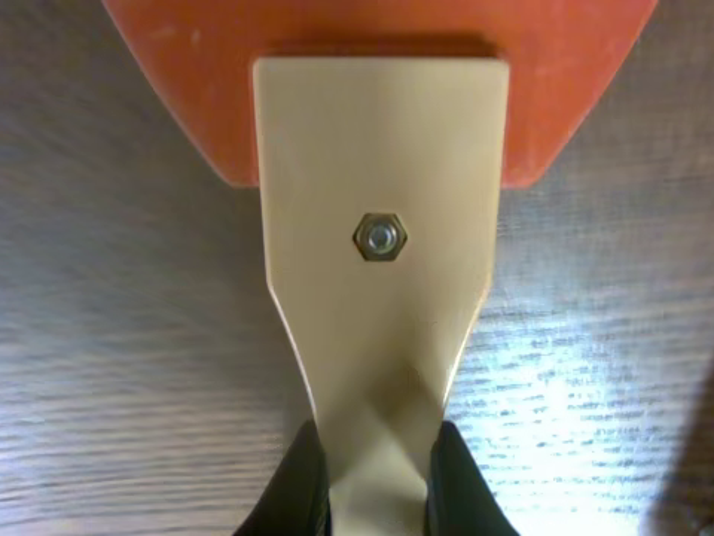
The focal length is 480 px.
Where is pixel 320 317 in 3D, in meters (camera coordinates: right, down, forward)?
(-0.006, 0.008, 0.078)

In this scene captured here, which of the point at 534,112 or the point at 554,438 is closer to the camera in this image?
the point at 534,112

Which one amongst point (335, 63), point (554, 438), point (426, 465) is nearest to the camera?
point (335, 63)

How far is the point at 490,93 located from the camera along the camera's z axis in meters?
0.065

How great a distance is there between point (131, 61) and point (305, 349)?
0.057 m

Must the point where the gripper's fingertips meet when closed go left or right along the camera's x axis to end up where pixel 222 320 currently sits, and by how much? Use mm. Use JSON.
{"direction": "left", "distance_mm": 30}

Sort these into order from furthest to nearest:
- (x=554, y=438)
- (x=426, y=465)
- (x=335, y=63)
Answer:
1. (x=554, y=438)
2. (x=426, y=465)
3. (x=335, y=63)

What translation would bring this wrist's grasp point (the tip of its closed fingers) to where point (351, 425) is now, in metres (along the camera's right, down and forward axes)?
(-0.004, -0.007, -0.011)

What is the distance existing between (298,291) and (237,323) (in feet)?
0.095

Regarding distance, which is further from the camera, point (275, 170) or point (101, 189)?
point (101, 189)

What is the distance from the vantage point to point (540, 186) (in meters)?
0.091

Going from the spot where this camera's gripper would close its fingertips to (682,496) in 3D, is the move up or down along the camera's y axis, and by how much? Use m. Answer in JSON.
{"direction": "down", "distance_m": 0.022}

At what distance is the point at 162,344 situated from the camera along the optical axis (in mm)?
101

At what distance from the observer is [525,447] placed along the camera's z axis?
0.363 ft

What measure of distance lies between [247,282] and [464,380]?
0.051 m

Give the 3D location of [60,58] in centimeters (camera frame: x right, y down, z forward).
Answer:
(-5.1, -3.6, 8.3)

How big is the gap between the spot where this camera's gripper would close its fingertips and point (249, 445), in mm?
32

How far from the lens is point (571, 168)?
0.295 ft

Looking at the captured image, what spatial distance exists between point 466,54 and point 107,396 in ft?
0.320

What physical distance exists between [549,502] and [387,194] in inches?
3.65

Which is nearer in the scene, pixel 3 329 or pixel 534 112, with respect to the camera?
pixel 534 112

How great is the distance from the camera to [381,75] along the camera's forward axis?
65 mm

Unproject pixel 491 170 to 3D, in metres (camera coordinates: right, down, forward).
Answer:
(0.019, -0.014, 0.069)

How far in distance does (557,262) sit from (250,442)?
0.077 m

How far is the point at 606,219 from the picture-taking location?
3.66 inches

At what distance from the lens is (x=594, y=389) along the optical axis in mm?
105

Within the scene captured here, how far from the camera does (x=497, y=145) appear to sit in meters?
0.068
